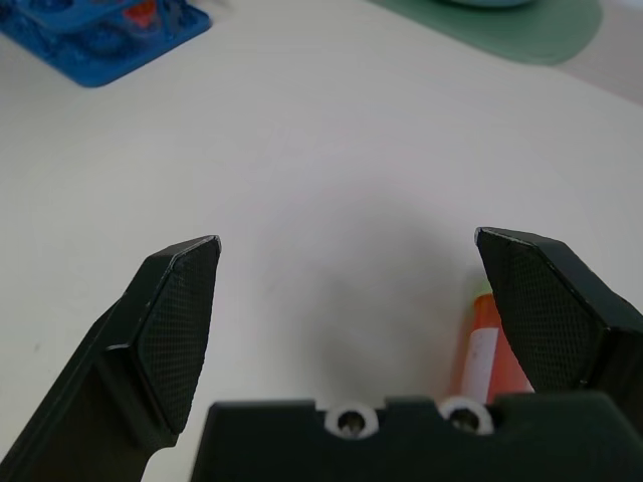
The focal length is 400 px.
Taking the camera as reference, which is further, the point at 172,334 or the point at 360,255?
the point at 360,255

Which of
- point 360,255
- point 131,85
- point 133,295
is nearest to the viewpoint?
point 133,295

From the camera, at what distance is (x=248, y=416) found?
2.03 inches

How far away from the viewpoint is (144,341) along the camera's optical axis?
0.062m

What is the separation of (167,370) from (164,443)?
0.013 m

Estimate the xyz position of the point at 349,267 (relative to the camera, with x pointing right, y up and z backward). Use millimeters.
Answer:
(16, -14, -203)

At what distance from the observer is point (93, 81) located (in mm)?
277

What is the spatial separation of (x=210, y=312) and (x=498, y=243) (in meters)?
0.069

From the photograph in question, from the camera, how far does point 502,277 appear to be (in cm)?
9.0

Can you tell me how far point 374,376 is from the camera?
0.172m

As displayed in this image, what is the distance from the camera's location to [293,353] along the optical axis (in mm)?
174

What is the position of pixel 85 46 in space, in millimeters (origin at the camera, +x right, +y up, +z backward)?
(-170, 142, -288)

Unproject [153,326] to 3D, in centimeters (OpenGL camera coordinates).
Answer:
(-2.7, -1.4, -6.5)

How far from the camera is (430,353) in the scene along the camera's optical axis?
0.180 m

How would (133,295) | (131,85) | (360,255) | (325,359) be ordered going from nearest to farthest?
(133,295), (325,359), (360,255), (131,85)

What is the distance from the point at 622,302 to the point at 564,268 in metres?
0.010

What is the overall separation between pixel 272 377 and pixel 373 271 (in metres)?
0.072

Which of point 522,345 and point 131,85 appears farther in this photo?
point 131,85

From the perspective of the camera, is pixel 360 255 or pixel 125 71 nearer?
pixel 360 255

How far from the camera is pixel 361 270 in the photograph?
0.202 metres

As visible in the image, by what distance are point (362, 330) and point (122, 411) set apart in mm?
133

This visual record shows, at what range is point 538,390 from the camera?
7.5 cm

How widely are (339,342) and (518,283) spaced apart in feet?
0.357
